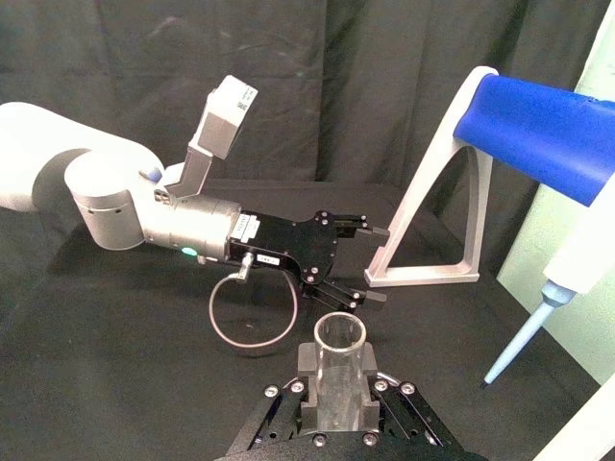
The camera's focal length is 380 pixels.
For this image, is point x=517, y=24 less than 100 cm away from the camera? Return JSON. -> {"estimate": true}
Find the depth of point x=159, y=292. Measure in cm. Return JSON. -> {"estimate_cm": 44.6}
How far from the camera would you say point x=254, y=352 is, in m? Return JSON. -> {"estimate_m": 0.384}
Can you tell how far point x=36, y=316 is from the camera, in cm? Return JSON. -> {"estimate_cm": 39.4}
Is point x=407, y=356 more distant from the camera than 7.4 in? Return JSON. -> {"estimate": true}
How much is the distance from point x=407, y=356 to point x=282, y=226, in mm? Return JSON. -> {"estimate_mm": 200}
